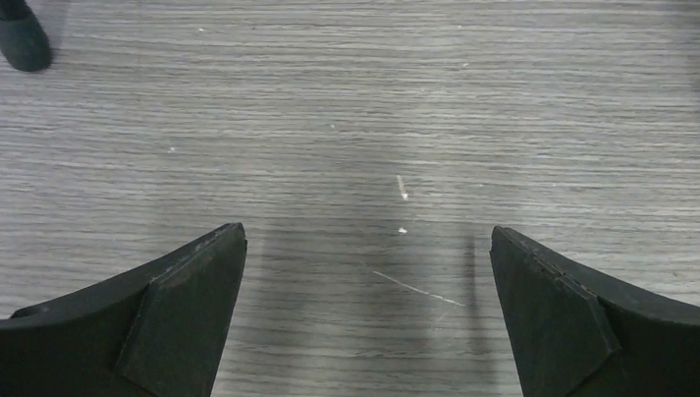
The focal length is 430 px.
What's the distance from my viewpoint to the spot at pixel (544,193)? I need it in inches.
6.7 inches
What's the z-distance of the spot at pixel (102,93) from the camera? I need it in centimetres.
20.0 centimetres
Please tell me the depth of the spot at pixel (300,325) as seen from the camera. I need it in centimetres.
16.7 centimetres
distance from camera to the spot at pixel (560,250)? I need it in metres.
0.164 metres
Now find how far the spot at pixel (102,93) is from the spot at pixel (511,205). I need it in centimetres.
18.9 centimetres
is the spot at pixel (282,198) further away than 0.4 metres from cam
no
